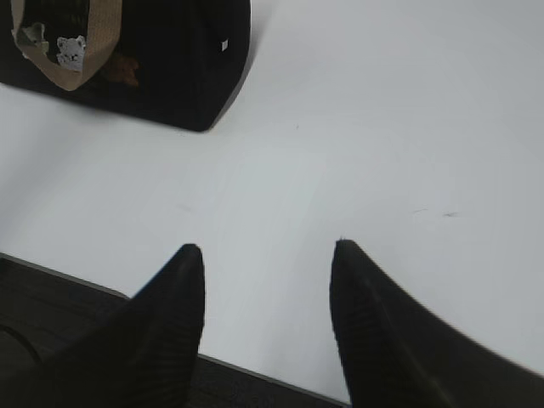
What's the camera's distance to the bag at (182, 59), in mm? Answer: 379 mm.
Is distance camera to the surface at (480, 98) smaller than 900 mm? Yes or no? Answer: Yes.
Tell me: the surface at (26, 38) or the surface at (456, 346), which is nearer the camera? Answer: The surface at (456, 346).
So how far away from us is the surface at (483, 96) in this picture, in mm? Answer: 473 mm.
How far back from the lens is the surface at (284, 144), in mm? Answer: 430 mm.
